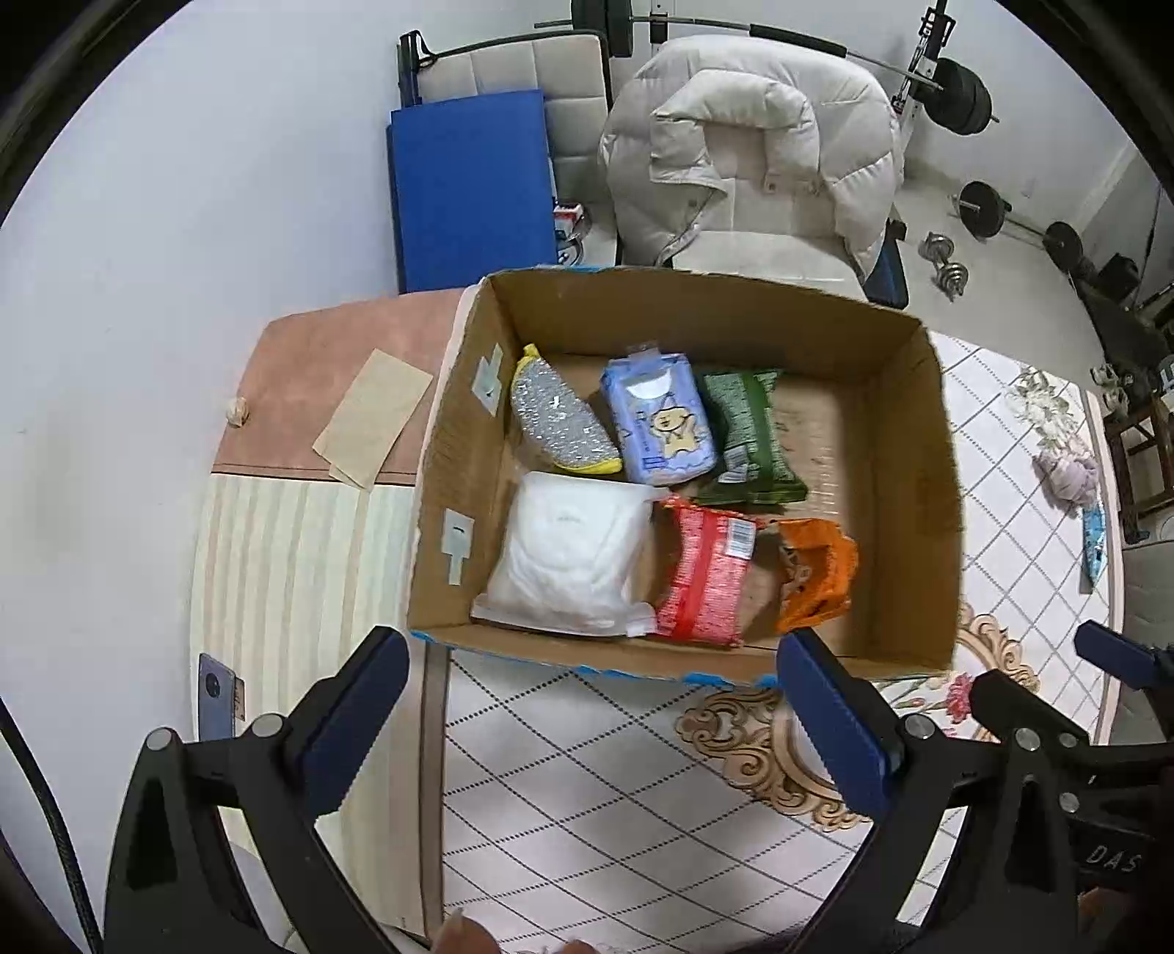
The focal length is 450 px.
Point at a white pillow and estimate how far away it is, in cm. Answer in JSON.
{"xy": [572, 531], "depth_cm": 28.0}
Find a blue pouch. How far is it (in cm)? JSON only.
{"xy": [650, 389], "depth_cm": 33.1}
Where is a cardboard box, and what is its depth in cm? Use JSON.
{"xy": [862, 422], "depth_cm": 33.9}
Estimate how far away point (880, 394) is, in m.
0.320
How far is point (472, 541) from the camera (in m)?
0.316
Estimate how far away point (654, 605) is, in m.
0.320
